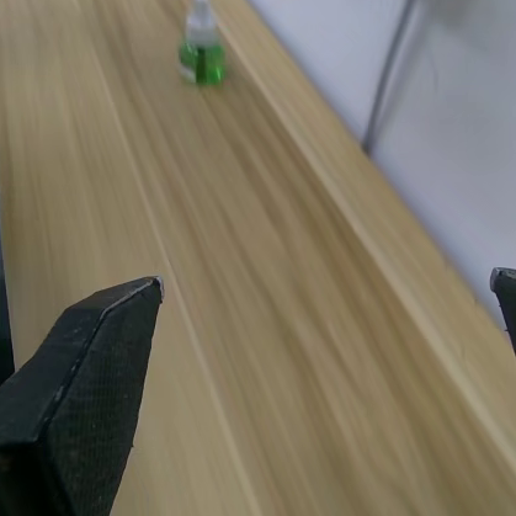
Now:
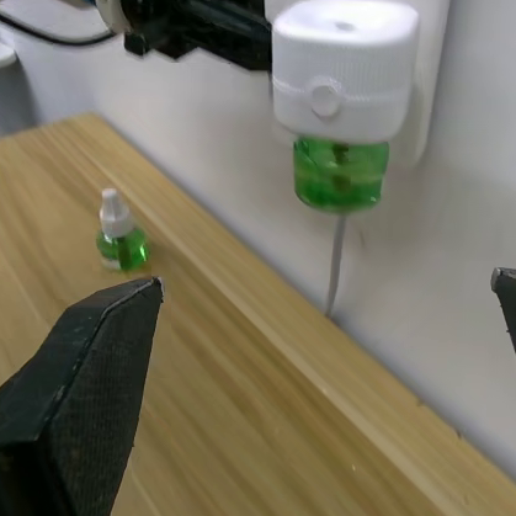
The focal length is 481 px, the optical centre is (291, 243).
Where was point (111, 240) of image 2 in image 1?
[192, 50]
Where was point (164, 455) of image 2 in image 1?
[191, 233]
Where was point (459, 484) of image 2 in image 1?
[461, 339]
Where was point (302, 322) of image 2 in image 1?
[353, 168]
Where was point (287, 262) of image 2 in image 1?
[355, 114]
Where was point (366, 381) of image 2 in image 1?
[399, 232]
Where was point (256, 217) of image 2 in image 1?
[337, 62]
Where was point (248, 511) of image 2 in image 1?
[253, 297]
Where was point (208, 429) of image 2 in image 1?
[237, 225]
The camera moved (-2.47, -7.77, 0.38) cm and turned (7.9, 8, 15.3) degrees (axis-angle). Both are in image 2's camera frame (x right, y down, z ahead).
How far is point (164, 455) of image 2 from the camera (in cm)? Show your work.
Same point in image 1: (191, 233)
Lens distortion: small
Corrected for the turn = (191, 233) rotated by (-7.9, -8, -15.3) degrees = (128, 337)
Disparity in y = 337 - 455 = -118 px
Pixels from centre = 337 - 243 = 94 px
Depth = (focal length * move down - pixels from centre * move ahead) / disparity = (481 * (-7.77) - 94 * 0.38) / (-118) = (-3737.37 - 35.72) / (-118) = -3773.09 / (-118) = 32.0 cm
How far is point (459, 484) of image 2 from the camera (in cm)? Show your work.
Same point in image 1: (461, 339)
Lens distortion: small
Corrected for the turn = (461, 339) rotated by (-7.9, -8, -15.3) degrees = (421, 364)
Disparity in y = 364 - 484 = -120 px
Pixels from centre = 364 - 243 = 121 px
Depth = (focal length * move down - pixels from centre * move ahead) / disparity = (481 * (-7.77) - 121 * 0.38) / (-120) = (-3737.37 - 45.98) / (-120) = -3783.35 / (-120) = 31.5 cm
